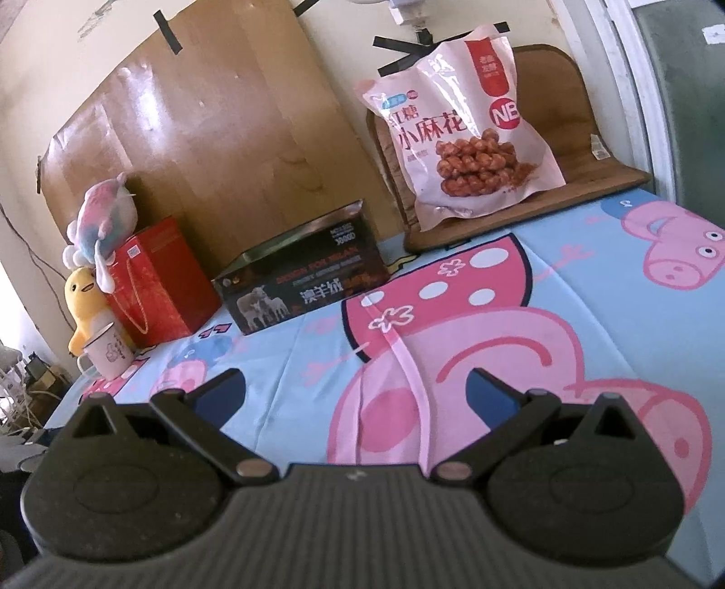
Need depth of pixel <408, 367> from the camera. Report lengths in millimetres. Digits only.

233

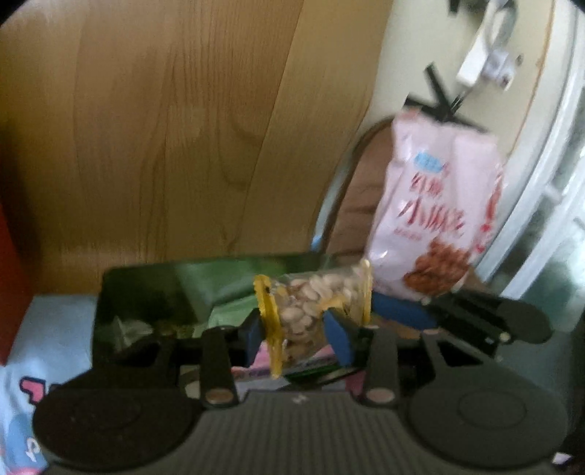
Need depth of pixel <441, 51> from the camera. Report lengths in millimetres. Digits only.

231

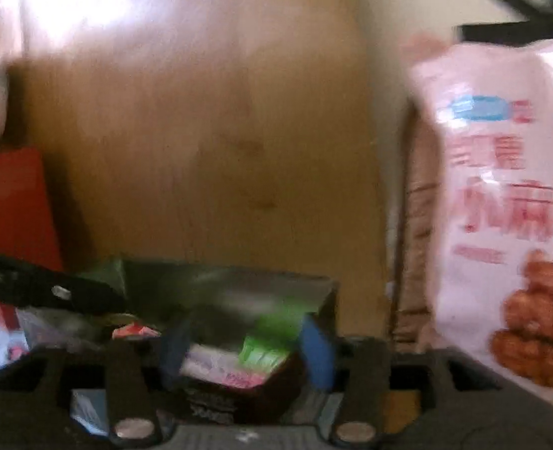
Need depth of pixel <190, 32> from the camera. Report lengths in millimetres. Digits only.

276

